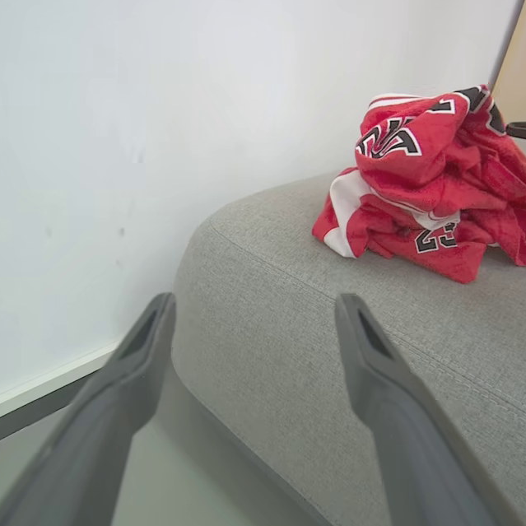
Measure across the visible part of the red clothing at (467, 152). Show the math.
Actual size: about 15.2 cm
Opposite edges: (440, 274), (483, 84)
Size in pixels = sqrt((483 - 440)^2 + (274 - 84)^2) = 195 px
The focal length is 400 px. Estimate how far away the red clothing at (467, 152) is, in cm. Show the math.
Depth = focal length * actual size / size in pixels = 400 * 15.2 / 195 = 31.2 cm
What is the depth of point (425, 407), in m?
0.081
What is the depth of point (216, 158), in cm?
59.5
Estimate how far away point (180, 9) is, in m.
0.454
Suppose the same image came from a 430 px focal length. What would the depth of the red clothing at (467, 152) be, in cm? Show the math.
Depth = focal length * actual size / size in pixels = 430 * 15.2 / 195 = 33.5 cm
